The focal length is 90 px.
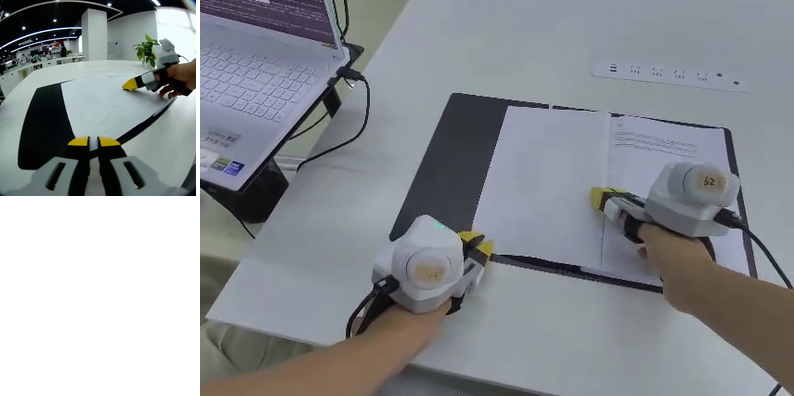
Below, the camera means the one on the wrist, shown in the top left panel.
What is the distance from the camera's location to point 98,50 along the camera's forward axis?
8.629 feet

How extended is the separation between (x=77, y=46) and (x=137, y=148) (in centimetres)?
731.7

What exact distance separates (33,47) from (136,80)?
25.086ft

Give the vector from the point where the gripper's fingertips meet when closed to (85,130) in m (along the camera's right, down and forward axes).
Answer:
(-0.019, -0.005, 0.018)

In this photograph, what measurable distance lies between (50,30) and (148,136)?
215.24 inches

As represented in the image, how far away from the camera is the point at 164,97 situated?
0.673 ft

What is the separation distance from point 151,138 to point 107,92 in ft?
0.551

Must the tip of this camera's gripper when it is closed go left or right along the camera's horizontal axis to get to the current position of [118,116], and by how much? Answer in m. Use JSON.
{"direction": "right", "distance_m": 0.042}

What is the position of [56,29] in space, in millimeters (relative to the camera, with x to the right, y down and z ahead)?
(-2210, -3837, 3205)

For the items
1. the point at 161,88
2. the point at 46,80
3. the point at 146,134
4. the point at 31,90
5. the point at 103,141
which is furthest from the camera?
the point at 46,80

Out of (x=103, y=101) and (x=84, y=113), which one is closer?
(x=84, y=113)

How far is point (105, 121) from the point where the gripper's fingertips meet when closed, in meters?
0.041

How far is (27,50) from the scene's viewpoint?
13.843 feet

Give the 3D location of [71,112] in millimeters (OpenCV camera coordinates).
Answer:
(-54, 31, 172)

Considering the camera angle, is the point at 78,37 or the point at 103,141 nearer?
the point at 103,141

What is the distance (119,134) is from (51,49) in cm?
531.8

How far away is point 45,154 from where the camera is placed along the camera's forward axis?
0.291ft

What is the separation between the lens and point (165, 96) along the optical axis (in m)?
0.209

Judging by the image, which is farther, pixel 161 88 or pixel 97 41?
pixel 97 41

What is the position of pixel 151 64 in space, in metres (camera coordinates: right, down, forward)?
(0.523, -0.319, 0.669)

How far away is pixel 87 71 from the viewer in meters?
0.490

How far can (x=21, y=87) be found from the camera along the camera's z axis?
12.50 inches

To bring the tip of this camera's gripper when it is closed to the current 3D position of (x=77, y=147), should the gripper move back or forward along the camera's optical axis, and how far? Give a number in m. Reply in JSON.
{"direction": "back", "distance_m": 0.038}

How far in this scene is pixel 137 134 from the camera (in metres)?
0.126

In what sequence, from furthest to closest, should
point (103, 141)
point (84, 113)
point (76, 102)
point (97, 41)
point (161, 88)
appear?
1. point (97, 41)
2. point (161, 88)
3. point (76, 102)
4. point (84, 113)
5. point (103, 141)

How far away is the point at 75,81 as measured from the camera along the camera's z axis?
327 millimetres

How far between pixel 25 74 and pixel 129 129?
10.387 ft
